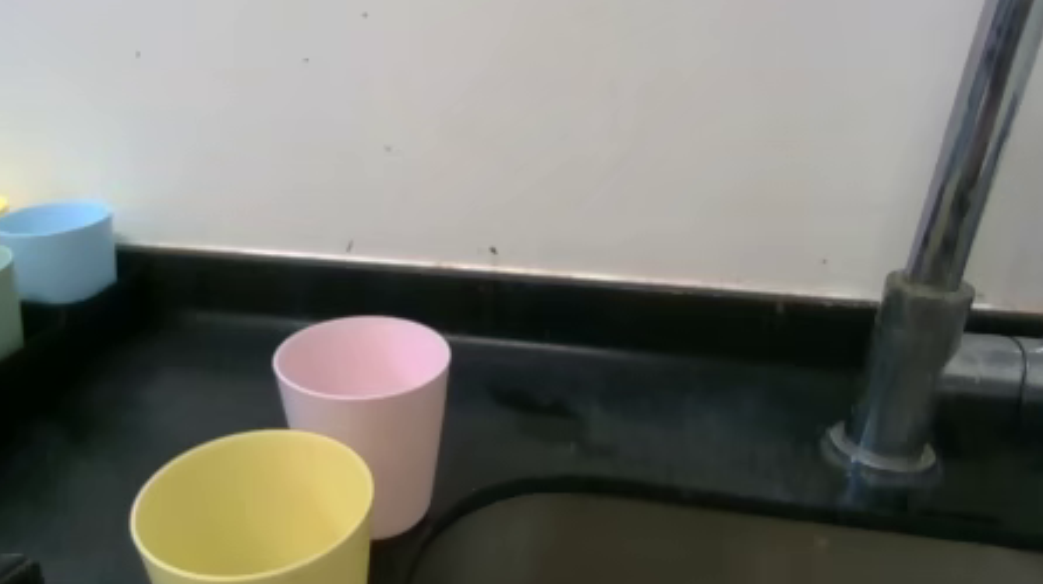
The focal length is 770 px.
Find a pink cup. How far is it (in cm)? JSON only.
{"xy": [361, 365], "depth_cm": 36.0}
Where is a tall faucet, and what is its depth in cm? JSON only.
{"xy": [927, 358], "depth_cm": 35.8}
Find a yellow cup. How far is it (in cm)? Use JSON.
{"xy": [251, 512], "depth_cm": 28.4}
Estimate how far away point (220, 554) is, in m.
0.280
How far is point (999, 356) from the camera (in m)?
0.356
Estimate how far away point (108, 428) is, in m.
0.440
